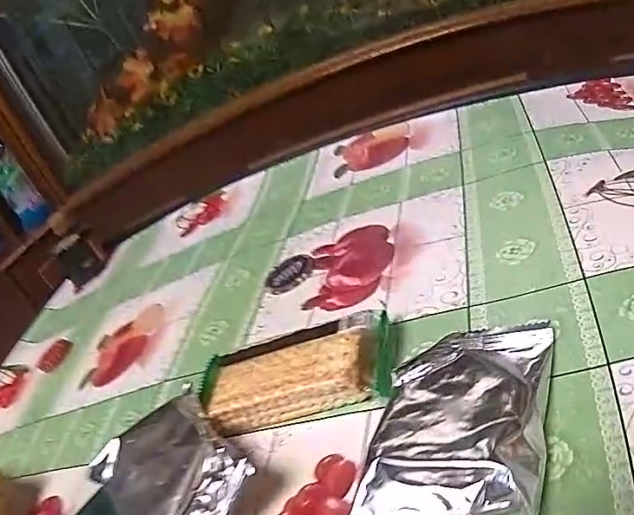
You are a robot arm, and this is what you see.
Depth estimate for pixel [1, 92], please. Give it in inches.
49.4 in
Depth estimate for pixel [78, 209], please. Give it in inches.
55.0 in
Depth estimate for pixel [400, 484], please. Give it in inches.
6.6 in
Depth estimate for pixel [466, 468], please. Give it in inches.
6.3 in
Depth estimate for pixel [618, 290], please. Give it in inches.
8.6 in
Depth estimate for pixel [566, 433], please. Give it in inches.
6.8 in
